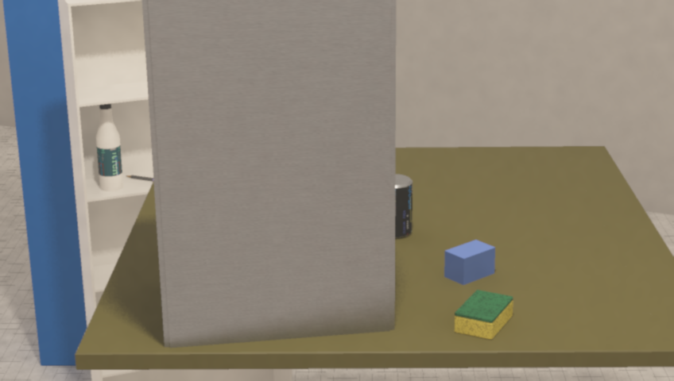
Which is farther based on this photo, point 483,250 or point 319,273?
point 483,250

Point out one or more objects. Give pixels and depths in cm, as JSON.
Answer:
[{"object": "block", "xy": [469, 262], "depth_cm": 217.7}]

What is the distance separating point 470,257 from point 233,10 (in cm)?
65.5

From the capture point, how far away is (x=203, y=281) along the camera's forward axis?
1938 millimetres

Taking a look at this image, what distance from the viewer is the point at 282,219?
1.923m

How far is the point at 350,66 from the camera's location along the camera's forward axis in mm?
1856

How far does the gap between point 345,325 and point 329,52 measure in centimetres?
45.0

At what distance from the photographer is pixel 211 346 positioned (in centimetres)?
197.2

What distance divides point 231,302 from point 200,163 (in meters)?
0.238

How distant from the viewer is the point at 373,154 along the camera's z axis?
1.909 m

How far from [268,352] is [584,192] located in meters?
0.953

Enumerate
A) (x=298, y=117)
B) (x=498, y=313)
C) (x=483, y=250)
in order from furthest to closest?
(x=483, y=250) > (x=498, y=313) > (x=298, y=117)

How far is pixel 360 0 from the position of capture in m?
1.825

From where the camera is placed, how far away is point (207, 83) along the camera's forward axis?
6.015 feet

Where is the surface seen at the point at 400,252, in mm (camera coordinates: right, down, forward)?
(118, 117, 2324)

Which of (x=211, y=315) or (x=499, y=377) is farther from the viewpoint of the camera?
(x=499, y=377)

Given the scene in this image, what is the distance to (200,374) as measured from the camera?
359.1 cm

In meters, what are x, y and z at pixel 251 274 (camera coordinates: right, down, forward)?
(-0.134, 0.131, 1.946)
